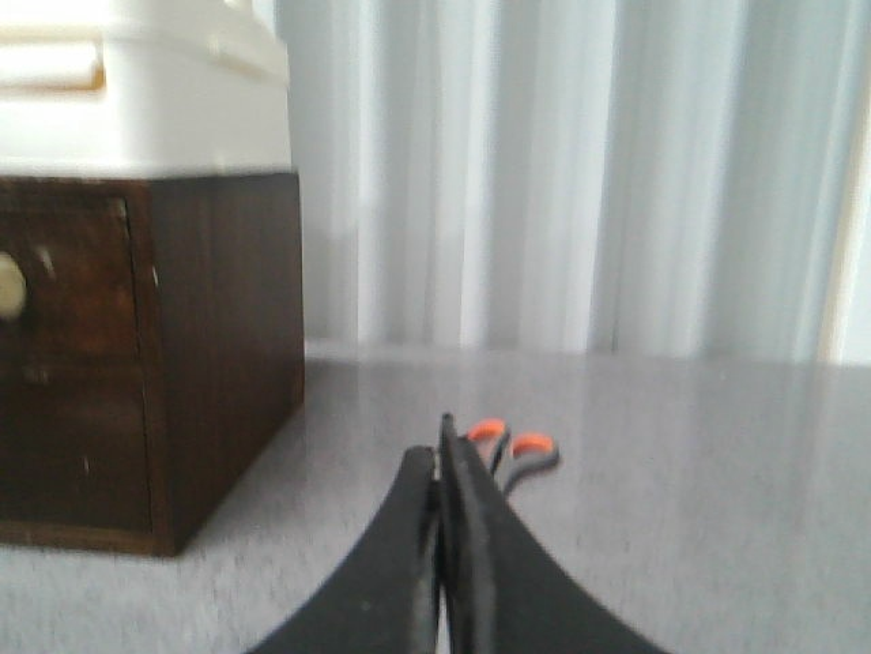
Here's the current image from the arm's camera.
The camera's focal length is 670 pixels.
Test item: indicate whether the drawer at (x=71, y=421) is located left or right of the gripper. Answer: Left.
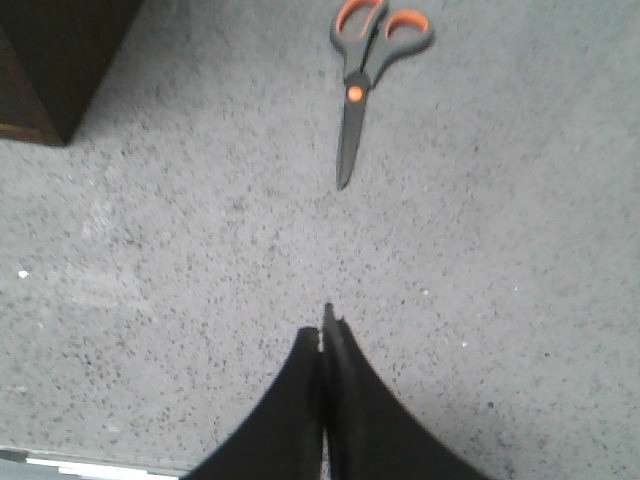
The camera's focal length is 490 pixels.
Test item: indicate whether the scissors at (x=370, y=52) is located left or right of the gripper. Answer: Right.
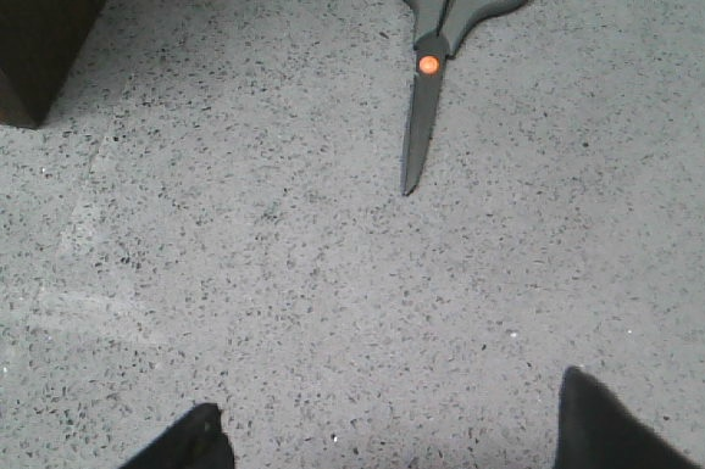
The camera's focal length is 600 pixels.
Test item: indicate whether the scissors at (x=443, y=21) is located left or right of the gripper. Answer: Right.
